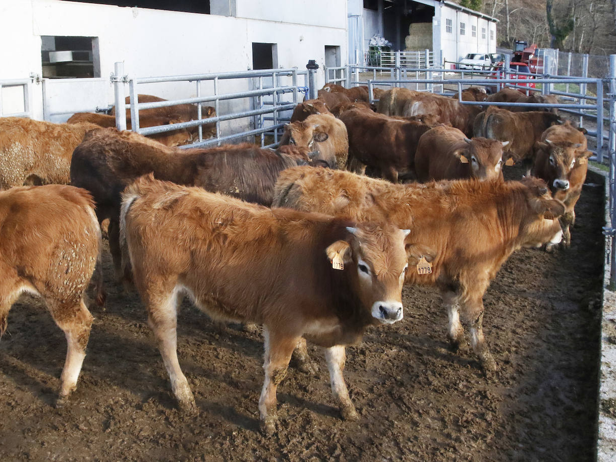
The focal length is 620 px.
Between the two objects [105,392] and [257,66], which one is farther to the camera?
[257,66]

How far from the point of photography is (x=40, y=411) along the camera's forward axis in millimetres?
4267

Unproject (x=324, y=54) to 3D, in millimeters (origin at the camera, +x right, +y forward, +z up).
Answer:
(525, 19690, 5575)

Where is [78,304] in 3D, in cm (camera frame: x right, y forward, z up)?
(-166, 450, -53)

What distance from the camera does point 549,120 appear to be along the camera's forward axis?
1105 cm

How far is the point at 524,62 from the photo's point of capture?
117 feet

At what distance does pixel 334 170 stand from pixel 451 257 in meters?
1.39

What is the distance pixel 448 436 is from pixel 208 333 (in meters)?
2.39

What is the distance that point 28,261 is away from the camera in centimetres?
421

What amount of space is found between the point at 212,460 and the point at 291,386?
1.00 meters

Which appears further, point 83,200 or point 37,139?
point 37,139

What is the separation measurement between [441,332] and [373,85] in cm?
1614

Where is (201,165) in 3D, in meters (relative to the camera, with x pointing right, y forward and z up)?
(-1.10, 6.45, 0.68)

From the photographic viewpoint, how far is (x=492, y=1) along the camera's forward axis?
68762mm

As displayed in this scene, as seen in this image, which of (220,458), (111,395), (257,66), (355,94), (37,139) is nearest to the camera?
(220,458)

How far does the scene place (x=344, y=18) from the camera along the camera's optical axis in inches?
788

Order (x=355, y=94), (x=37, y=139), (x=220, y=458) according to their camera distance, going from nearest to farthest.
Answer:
(x=220, y=458) → (x=37, y=139) → (x=355, y=94)

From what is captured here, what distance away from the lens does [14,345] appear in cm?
520

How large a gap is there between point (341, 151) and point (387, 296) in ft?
24.6

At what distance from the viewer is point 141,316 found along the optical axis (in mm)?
5842

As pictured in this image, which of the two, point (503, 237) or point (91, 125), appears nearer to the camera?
point (503, 237)

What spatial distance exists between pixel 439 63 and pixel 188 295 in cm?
3646

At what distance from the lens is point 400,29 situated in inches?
1872
